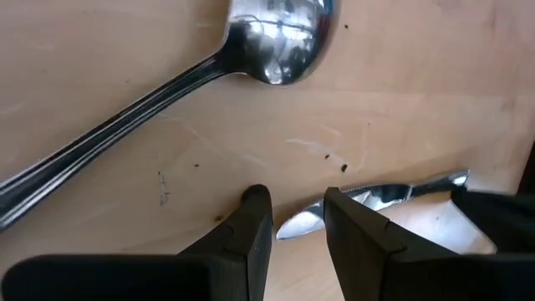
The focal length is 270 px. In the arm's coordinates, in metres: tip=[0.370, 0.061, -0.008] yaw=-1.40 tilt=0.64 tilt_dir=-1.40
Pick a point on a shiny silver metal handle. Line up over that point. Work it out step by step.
Shiny silver metal handle: pixel (25, 189)
Going straight down, the gripper lands at: (281, 192)
Offset right in the image ≈ -0.079 m
Offset up in the image ≈ 0.025 m
Image right, in the arm's axes = (cos(yaw), sin(yaw)) = (cos(-1.40), sin(-1.40)) = (0.170, -0.985)
Image up, in the arm's axes = (-sin(yaw), cos(yaw)) = (0.985, 0.170)
Move = offset right · image right + offset up · image up = -0.079 · (0.170, -0.985) + 0.025 · (0.985, 0.170) = (0.011, 0.082) m
Goal = tip + move = (0.370, 0.061) + (0.011, 0.082) = (0.381, 0.143) m
Length of the move = √(0.011² + 0.082²) = 0.083 m
Lined up already (within 0.02 m)? 0.083 ≥ 0.02, so no
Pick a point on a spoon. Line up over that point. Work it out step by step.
Spoon: pixel (264, 22)
Going straight down, the gripper lands at: (281, 192)
Offset right in the image ≈ -0.013 m
Offset up in the image ≈ 0.064 m
Image right, in the arm's axes = (cos(yaw), sin(yaw)) = (cos(-1.40), sin(-1.40)) = (0.170, -0.985)
Image up, in the arm's axes = (-sin(yaw), cos(yaw)) = (0.985, 0.170)
Move = offset right · image right + offset up · image up = -0.013 · (0.170, -0.985) + 0.064 · (0.985, 0.170) = (0.061, 0.024) m
Goal = tip + move = (0.370, 0.061) + (0.061, 0.024) = (0.431, 0.085) m
Length of the move = √(0.061² + 0.024²) = 0.066 m
Lined up already (within 0.02 m)? 0.066 ≥ 0.02, so no
